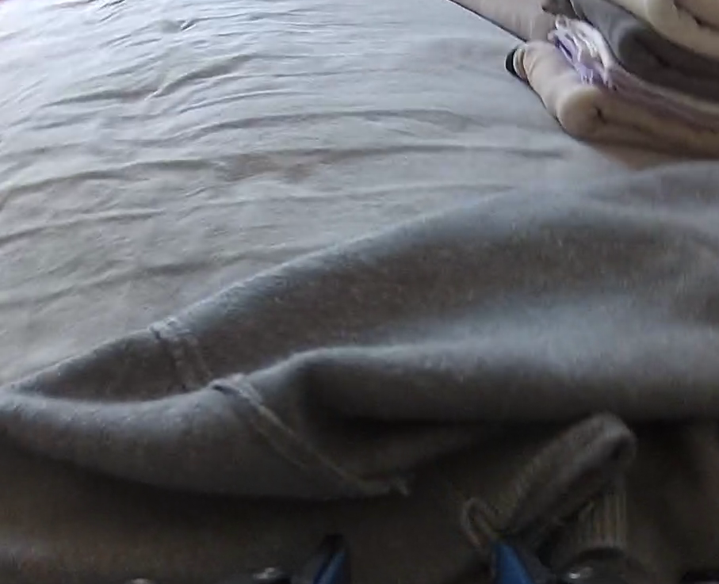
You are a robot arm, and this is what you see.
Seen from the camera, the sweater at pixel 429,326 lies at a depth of 20 cm.
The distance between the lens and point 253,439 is 14 cm.
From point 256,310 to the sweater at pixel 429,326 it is 6 cm.
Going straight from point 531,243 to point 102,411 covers 17 cm.
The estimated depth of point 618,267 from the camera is 23 cm.
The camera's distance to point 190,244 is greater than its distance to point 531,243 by 6 cm.
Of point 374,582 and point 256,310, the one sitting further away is point 256,310.
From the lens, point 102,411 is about 15 cm away.
